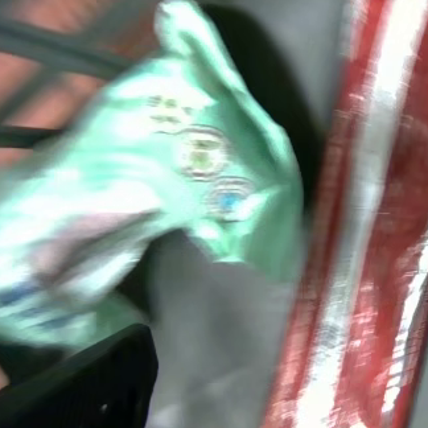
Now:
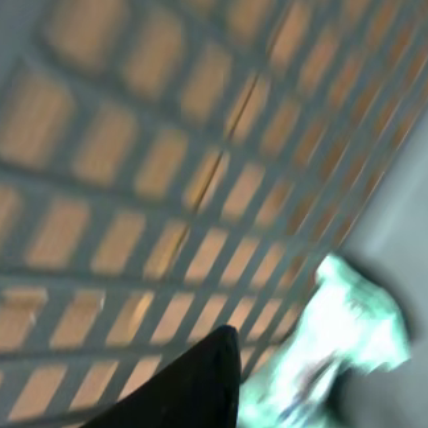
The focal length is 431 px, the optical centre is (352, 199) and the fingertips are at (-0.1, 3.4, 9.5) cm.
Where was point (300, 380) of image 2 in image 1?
[49, 248]
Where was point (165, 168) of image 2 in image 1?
out of view
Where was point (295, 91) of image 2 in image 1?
out of view
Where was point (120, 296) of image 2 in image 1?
out of view
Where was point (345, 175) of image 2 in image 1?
out of view
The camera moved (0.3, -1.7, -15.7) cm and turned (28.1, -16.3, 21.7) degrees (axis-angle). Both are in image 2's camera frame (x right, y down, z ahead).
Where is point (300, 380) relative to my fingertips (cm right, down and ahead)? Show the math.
Same point in image 1: (49, 248)
Lens distortion: small
With the camera's turn undone = (49, 248) rotated by (-28.1, 16.3, -21.7) degrees = (237, 572)
Shift in y = 572 − 380 = 192 px
Pixels from centre = 572 − 199 = 373 px
Depth = (focal length × move down − pixels from centre × move ahead) / shift = (431 × (-1.7) − 373 × (-15.7)) / 192 = (-732.7 − (-5856.1)) / 192 = 5123.4 / 192 = 26.7 cm
Right of the camera = (x − centre x) × depth / focal length = (300 − 352) × 26.7 / 431 = -3.2 cm
Down from the camera = (y − centre y) × depth / focal length = (380 − 199) × 26.7 / 431 = 11.2 cm
From the fingertips = (right, down, depth) − fingertips = (-3.2, 11.2, 26.7) − (-0.1, 3.4, 9.5) = (-3.1, 7.8, 17.2) cm
Between the fingers? no
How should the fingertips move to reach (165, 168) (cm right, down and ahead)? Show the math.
Same point in image 1: out of view, so can't triangulate
Depth by eye ≈ 17.3 cm
Right of the camera = (x − centre x) × depth / focal length = (165 − 352) × 17.3 / 431 = -7.5 cm
Down from the camera = (y − centre y) × depth / focal length = (168 − 199) × 17.3 / 431 = -1.2 cm
From the fingertips = (right, down, depth) − fingertips = (-7.5, -1.2, 17.3) − (-0.1, 3.4, 9.5) = (-7.4, -4.6, 7.8) cm
Between the fingers? no
